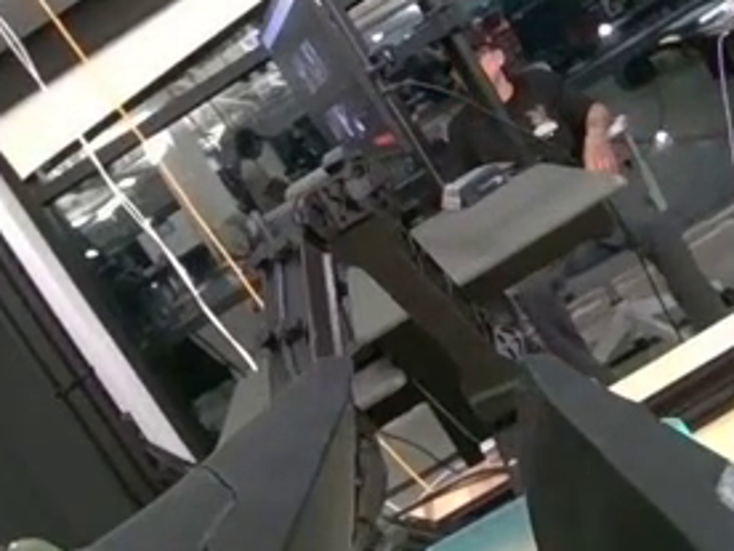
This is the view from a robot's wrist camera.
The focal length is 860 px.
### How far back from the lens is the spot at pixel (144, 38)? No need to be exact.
364 centimeters

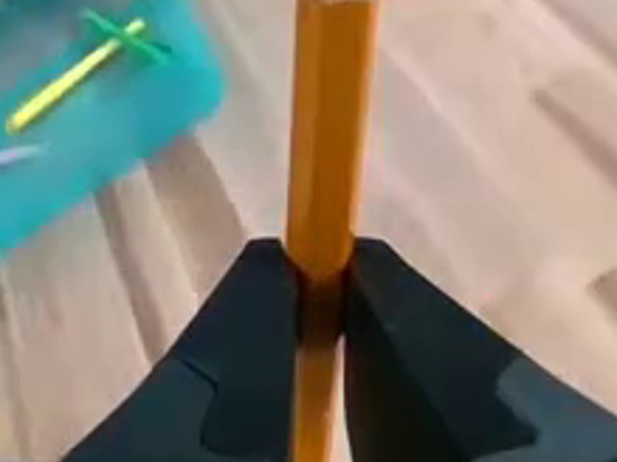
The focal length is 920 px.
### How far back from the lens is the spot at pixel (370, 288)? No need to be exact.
9 centimeters

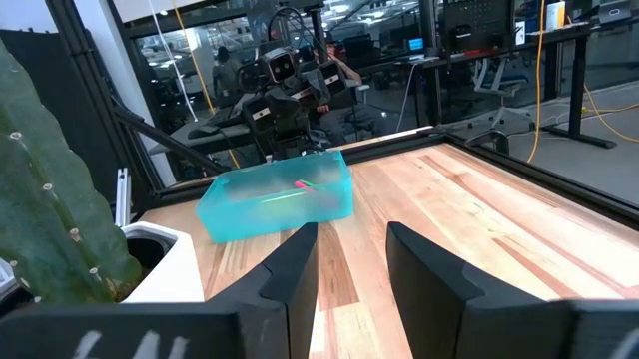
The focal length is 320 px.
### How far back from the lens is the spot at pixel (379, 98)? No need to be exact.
348 centimeters

